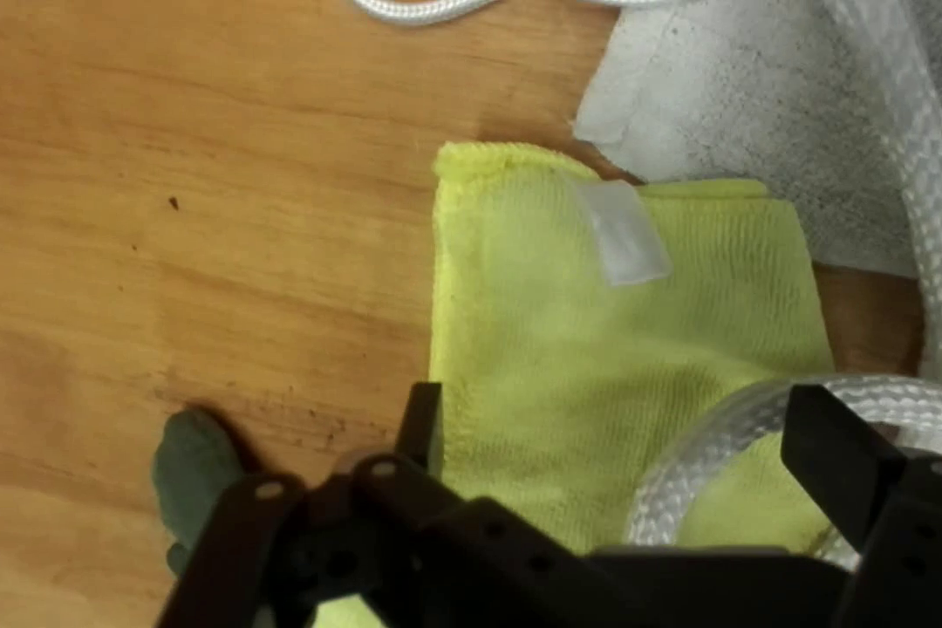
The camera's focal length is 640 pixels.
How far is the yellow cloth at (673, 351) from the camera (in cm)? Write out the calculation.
Actual span ≈ 11.8 cm
Edges: (432, 345), (829, 355)
Span in the image = sqrt((829 - 432)^2 + (355 - 345)^2) = 397 px
Distance = focal length * actual span / span in the image = 640 * 11.8 / 397 = 19.0 cm
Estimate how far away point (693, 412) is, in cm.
19.1
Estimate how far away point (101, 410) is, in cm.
28.1
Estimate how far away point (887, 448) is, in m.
0.13
